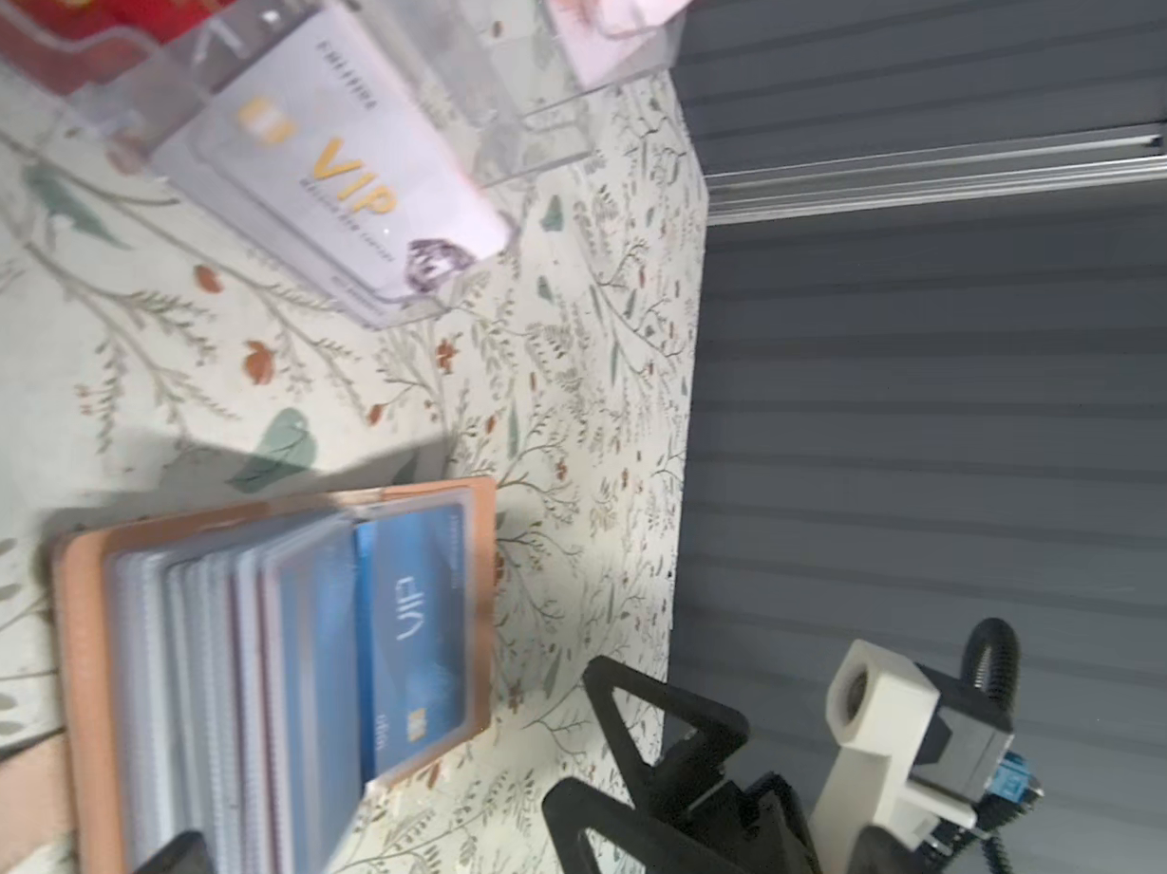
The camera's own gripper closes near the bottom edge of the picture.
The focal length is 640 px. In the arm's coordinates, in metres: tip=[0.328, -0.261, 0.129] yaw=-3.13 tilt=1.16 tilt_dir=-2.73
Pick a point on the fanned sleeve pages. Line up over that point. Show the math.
Fanned sleeve pages: pixel (207, 719)
Going straight down, the gripper lands at: (71, 730)
Error right in the image: about 0.020 m
Error up in the image: about -0.002 m
Image right, in the arm's axes = (cos(yaw), sin(yaw)) = (cos(-3.13), sin(-3.13)) = (-1.000, -0.012)
Image up, in the arm's axes = (-sin(yaw), cos(yaw)) = (0.012, -1.000)
Move = error right * image right + error up * image up = 0.020 * (-1.000, -0.012) + (-0.002) * (0.012, -1.000) = (-0.020, 0.002) m
Goal = tip + move = (0.328, -0.261) + (-0.020, 0.002) = (0.308, -0.259) m
Length of the move = sqrt((-0.020)^2 + 0.002^2) = 0.02010 m
Lined up before the move (within 0.02 m)? 0.02010 >= 0.02, so no
